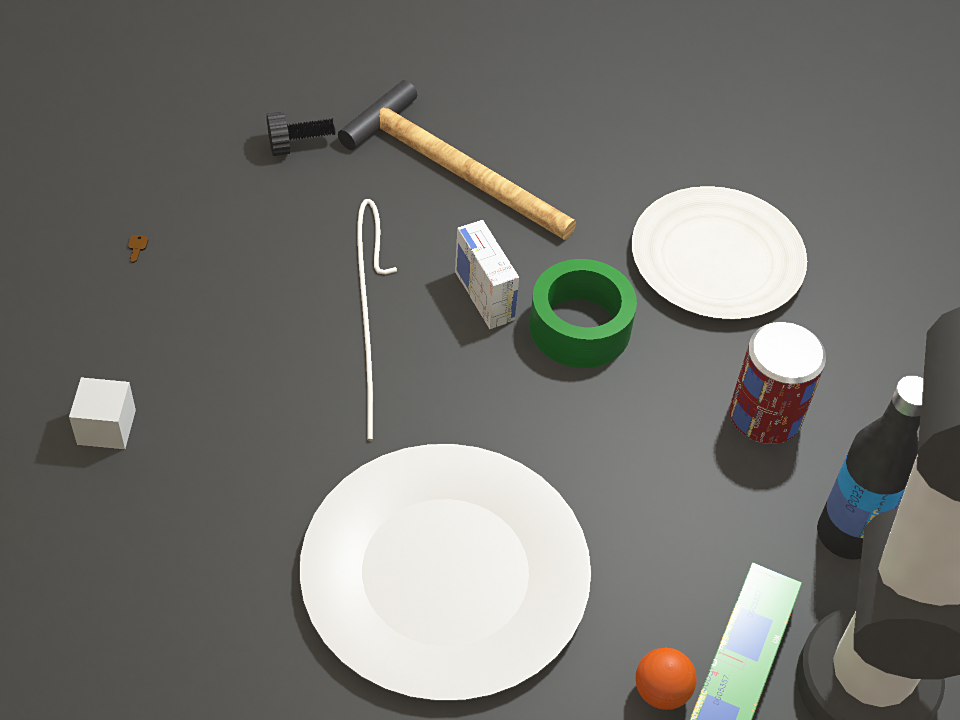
> Quick one: depth of point 921,690 (m)? Answer in JSON.
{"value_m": 1.31}
> Quick one: depth of the box seen at 486,274 (m)? Answer in JSON.
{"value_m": 1.52}
> Quick one: depth of the can seen at 777,382 (m)? Answer in JSON.
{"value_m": 1.42}
> Quick one: depth of the key seen at 137,246 (m)? Answer in JSON.
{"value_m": 1.61}
> Quick one: depth of point 813,190 (m)? Answer in JSON.
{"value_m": 1.72}
> Quick one: depth of point 923,425 (m)? Answer in JSON.
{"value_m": 0.99}
